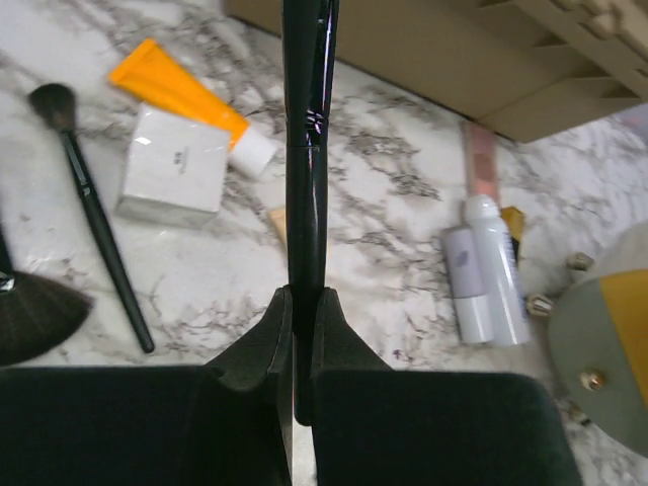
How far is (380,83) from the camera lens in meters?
0.403

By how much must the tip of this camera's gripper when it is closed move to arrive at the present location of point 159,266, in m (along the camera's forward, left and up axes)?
(0.116, 0.106, 0.006)

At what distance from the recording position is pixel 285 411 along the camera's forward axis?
3.23 inches

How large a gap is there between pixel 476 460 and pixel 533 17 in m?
0.329

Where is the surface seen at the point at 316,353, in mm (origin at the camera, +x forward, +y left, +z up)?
(86, 2, -23)

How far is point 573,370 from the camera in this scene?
0.439m

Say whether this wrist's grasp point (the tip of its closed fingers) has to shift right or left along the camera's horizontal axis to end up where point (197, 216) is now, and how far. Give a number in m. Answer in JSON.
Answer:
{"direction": "left", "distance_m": 0.075}

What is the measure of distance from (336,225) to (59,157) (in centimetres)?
20.6

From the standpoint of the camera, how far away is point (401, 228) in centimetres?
38.7

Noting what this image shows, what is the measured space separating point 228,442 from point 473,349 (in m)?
0.407

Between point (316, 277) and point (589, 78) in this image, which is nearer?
point (316, 277)

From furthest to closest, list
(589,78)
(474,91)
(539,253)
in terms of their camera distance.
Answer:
(539,253)
(474,91)
(589,78)

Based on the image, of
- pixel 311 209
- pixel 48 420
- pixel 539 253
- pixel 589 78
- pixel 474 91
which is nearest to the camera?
pixel 48 420

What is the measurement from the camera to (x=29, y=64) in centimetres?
24.3

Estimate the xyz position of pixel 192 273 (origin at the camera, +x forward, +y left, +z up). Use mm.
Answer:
(275, 93, -18)

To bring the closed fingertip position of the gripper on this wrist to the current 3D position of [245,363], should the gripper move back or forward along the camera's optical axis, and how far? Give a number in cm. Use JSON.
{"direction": "back", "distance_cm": 7.0}

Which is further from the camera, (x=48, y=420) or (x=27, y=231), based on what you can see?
(x=27, y=231)

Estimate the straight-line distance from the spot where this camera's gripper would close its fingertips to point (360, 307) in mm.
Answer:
204

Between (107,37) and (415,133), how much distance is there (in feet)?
0.945

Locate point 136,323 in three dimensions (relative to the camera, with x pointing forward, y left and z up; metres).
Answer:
(0.246, 0.120, -0.047)

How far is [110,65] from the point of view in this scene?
26.8cm

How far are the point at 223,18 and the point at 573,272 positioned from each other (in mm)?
534

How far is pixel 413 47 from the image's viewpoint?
0.343 metres

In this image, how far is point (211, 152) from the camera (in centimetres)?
24.7

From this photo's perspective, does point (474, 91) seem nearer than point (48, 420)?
No

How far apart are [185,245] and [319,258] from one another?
0.552ft

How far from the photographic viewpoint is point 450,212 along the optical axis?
429 mm
